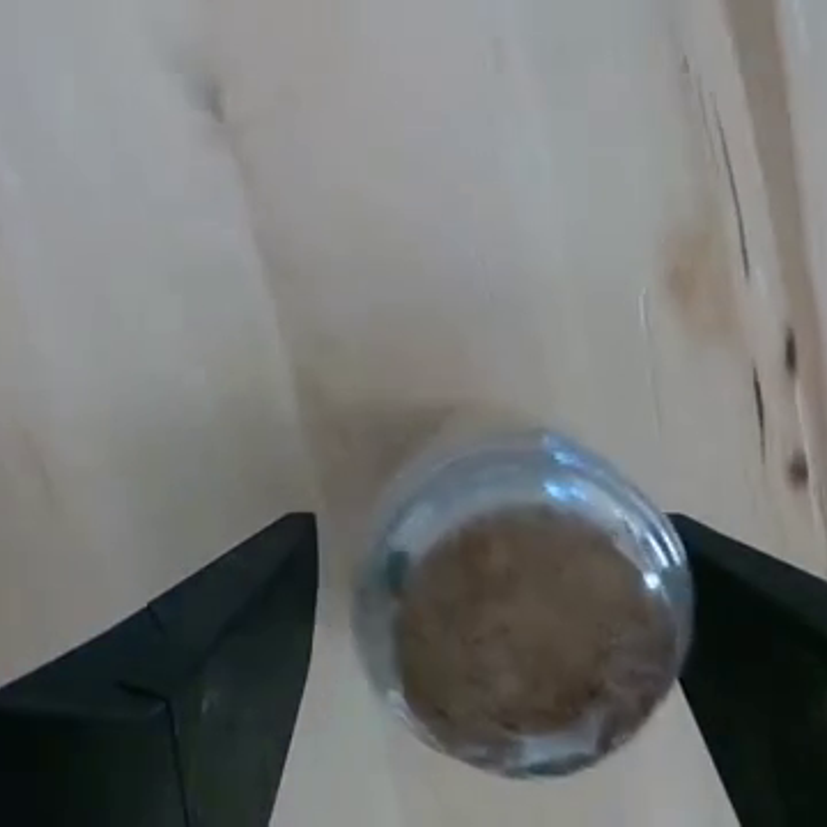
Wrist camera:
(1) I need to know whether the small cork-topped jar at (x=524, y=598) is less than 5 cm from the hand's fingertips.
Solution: Yes.
